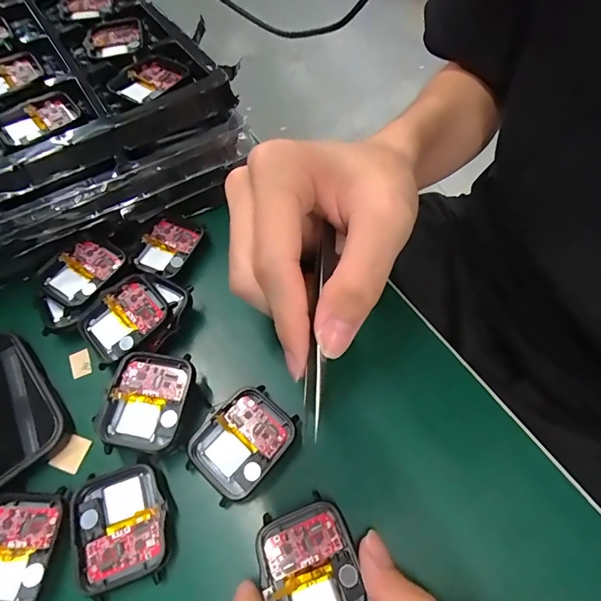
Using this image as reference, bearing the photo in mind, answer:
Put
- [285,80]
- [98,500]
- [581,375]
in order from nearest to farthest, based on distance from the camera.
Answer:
[98,500]
[581,375]
[285,80]

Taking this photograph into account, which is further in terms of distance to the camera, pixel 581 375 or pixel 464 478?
pixel 581 375

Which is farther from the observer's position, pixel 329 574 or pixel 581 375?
pixel 581 375

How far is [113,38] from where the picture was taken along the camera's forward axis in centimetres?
26.3

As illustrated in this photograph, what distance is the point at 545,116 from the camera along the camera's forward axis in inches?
11.86

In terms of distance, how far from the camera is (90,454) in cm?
18.8

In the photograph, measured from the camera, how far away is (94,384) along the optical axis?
0.202 metres

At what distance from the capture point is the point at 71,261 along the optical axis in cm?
22.4

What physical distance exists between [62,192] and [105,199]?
0.021 metres

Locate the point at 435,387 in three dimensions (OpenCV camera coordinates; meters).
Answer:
(0.073, 0.047, 0.211)

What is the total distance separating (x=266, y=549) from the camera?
159mm

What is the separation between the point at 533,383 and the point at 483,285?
103 millimetres

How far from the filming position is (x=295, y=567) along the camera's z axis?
0.156 metres

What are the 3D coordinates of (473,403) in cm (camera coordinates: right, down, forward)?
(9.1, 5.4, 20.7)

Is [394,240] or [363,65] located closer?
[394,240]

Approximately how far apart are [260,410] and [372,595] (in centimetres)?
8.4

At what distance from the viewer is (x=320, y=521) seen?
0.164 metres

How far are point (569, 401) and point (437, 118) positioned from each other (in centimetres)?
27.3

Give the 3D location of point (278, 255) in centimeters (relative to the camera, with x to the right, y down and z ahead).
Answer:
(-0.9, -1.9, 16.3)

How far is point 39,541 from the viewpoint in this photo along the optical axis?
16.4 centimetres

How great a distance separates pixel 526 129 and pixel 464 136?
0.045 metres

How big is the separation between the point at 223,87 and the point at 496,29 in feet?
0.760

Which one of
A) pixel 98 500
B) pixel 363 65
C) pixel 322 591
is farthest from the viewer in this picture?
pixel 363 65
